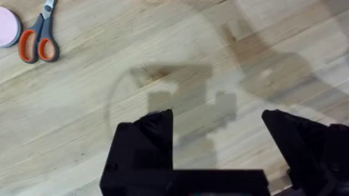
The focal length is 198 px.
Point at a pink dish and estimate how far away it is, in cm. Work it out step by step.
Position in the image: (8, 27)
Endpoints: (11, 11), (11, 45)
Size in pixels = 45 - 11 = 34 px
Physical size: about 6.9 cm
Depth = focal length * physical size / size in pixels = 198 * 6.9 / 34 = 40.2 cm
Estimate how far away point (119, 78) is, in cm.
43.1
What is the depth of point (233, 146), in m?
0.452
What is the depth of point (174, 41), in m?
0.430
